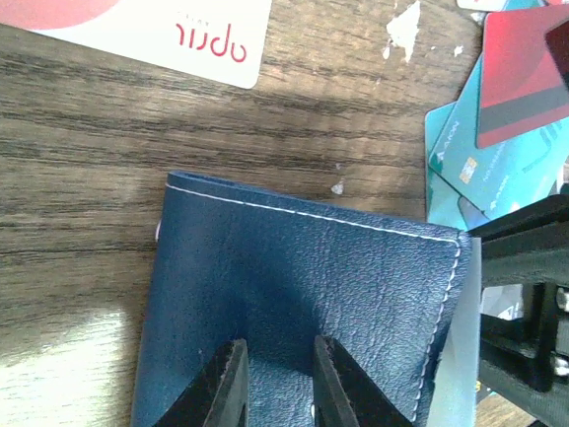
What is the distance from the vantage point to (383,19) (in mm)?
126

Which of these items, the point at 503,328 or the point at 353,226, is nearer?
the point at 353,226

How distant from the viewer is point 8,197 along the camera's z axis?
0.273ft

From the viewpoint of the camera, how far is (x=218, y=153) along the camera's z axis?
10.8 centimetres

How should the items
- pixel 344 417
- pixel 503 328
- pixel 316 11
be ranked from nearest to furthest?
1. pixel 344 417
2. pixel 316 11
3. pixel 503 328

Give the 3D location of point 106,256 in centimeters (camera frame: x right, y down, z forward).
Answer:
(-4.6, 1.1, 9.8)

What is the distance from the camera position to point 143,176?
98mm

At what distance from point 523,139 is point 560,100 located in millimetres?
34

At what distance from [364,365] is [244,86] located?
80mm

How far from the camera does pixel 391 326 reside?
0.311 feet

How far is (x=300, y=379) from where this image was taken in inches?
3.76

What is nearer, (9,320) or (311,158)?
(9,320)

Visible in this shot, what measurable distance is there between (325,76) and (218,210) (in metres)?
0.057

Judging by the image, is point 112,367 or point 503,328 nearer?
point 112,367

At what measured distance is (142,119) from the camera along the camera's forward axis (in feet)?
0.309

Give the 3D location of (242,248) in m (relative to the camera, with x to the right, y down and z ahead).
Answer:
(-0.010, 0.008, 0.093)

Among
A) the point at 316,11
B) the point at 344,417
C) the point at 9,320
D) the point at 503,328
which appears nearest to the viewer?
the point at 344,417

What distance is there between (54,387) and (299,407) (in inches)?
2.56

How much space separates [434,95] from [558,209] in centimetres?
5.9

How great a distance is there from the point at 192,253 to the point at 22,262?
3.9 cm

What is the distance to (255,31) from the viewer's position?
0.104 meters

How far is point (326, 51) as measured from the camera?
0.118 m

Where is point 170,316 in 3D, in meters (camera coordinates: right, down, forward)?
(-0.030, 0.027, 0.099)
